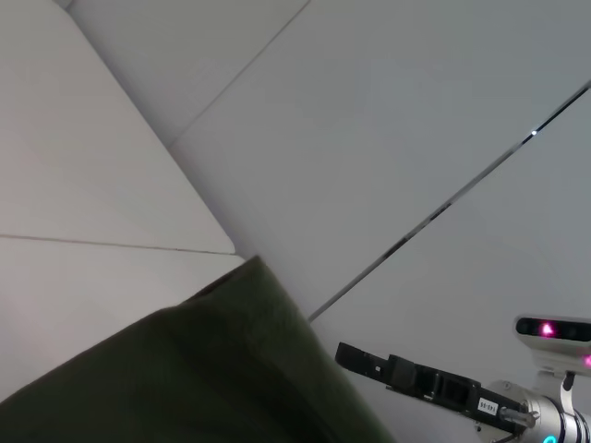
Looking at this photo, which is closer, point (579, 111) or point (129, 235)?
point (129, 235)

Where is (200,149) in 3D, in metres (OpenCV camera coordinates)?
(-0.154, -0.133, 0.976)

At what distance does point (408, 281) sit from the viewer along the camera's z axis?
0.831m

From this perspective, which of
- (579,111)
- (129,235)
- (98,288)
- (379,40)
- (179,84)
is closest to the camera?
(98,288)

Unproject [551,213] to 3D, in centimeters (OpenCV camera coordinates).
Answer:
(35.5, -1.6, 76.9)

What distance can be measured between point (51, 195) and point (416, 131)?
0.517 m

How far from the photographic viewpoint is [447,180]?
2.691 ft

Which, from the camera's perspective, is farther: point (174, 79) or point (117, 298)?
point (174, 79)

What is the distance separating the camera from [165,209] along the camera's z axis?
2.546 feet

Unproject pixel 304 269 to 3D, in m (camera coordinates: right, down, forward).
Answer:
(0.024, 0.069, 0.889)

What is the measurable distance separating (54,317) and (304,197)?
512mm

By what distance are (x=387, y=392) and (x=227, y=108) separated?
52.8cm

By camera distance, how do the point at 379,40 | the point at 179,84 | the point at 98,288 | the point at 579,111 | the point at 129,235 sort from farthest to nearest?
the point at 179,84, the point at 379,40, the point at 579,111, the point at 129,235, the point at 98,288

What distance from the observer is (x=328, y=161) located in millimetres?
888

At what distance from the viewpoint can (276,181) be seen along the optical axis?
91.9 cm

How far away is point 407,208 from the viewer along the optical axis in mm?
838

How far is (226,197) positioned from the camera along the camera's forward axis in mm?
951

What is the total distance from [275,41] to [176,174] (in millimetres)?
274

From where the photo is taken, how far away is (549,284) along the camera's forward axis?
0.765m

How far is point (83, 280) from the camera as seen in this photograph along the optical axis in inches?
20.15

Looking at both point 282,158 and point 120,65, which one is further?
point 120,65

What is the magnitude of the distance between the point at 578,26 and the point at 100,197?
66.4 centimetres

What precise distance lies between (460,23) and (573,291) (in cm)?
40.9
